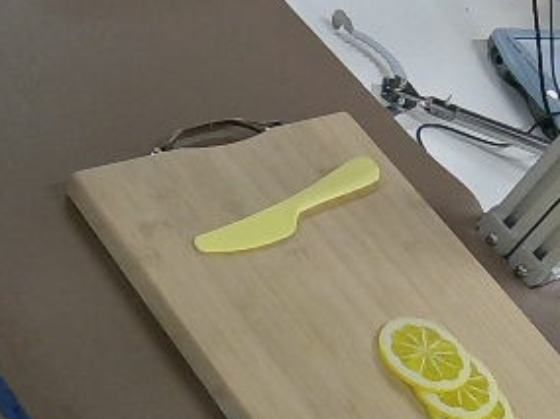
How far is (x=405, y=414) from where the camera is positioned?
51.0cm

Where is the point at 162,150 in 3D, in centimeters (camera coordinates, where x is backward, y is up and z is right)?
(-60.2, 3.8, -7.6)

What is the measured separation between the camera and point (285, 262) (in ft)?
1.811

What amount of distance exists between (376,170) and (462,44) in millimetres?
530

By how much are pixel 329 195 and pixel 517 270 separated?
0.161 metres

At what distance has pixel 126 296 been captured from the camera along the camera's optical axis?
510mm

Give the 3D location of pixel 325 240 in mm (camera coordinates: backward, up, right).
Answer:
(-579, -20, 29)

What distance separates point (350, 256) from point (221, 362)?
0.133 metres

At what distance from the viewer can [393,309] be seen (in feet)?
1.846

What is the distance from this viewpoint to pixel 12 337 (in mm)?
465

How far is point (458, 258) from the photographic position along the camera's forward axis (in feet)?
2.051

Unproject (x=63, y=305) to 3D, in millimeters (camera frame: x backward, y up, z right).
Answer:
(-489, -51, -113)

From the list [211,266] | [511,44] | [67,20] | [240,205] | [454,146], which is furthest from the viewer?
[511,44]

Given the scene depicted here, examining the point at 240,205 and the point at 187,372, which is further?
the point at 240,205

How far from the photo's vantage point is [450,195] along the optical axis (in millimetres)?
691

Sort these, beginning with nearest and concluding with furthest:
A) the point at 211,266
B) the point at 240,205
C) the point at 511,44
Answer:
the point at 211,266, the point at 240,205, the point at 511,44

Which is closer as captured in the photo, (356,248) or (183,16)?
(356,248)

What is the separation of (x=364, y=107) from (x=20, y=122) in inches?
11.02

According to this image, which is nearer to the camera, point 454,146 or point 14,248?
point 14,248

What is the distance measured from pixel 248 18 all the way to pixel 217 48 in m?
0.060

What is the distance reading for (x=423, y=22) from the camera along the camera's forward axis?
1.104 meters

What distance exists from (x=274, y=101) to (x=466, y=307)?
0.707ft

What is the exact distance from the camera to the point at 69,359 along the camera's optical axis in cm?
46.9
